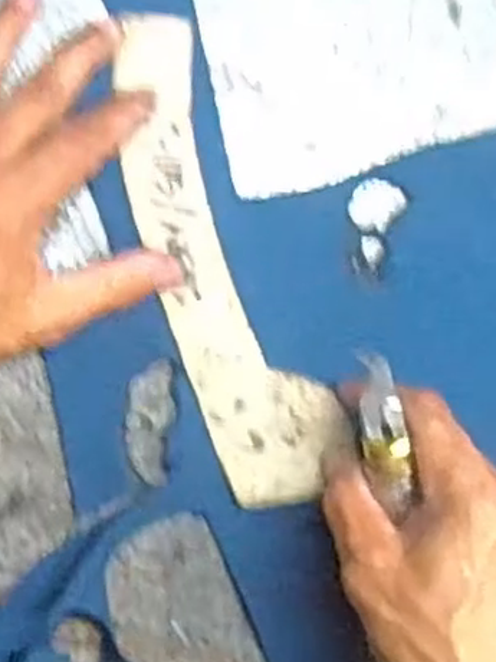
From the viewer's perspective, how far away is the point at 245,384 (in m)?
0.413

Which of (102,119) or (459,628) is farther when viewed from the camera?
(102,119)

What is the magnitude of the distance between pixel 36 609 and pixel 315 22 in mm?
274

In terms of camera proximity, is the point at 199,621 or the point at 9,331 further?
the point at 199,621

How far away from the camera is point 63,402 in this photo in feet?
1.319

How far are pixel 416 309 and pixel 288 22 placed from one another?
136mm

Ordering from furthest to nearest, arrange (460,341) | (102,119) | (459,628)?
(460,341)
(102,119)
(459,628)

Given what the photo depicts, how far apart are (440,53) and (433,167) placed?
49 mm

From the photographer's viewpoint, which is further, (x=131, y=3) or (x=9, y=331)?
(x=131, y=3)

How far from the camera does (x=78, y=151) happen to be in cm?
37.2

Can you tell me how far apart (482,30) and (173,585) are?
27.4 centimetres

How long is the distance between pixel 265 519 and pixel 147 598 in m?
0.060

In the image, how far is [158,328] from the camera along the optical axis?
16.02 inches

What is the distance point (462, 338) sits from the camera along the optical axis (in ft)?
1.424

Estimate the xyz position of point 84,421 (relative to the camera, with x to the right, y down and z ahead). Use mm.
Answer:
(-69, 38, 404)

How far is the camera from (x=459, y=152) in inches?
16.98

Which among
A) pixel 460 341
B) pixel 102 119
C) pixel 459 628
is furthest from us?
pixel 460 341

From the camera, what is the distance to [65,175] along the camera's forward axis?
0.365m

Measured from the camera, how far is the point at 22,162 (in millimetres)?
355

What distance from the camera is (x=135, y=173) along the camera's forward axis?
40.1cm

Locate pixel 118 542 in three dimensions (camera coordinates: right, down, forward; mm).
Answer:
(-55, 89, 406)

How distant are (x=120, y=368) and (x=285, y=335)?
72 mm

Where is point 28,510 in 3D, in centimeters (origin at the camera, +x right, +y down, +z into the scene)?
(-9.2, 7.5, 40.2)
